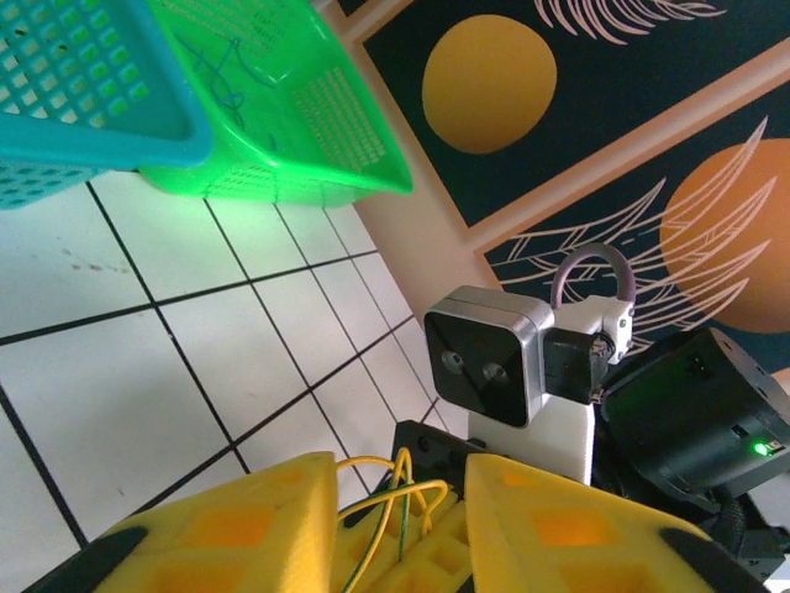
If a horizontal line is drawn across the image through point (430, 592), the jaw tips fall above it.
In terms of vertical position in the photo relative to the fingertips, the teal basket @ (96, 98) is further up.
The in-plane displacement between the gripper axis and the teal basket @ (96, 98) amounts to 0.153 m left and 0.055 m up.
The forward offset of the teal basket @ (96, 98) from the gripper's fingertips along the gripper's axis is 0.196 m.
